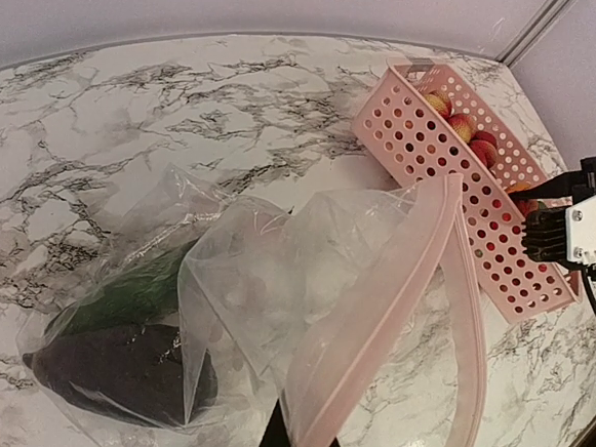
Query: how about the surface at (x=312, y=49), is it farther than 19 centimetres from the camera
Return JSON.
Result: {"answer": true}
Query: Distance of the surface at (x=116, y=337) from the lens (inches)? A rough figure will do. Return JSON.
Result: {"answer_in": 9}
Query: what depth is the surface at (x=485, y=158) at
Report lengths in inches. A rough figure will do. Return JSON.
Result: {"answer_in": 14}
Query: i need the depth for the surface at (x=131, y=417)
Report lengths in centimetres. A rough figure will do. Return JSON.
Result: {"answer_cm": 22}
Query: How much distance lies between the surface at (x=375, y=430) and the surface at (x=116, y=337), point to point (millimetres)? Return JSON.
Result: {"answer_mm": 245}
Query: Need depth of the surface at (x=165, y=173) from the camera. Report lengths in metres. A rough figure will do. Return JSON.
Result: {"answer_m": 0.33}
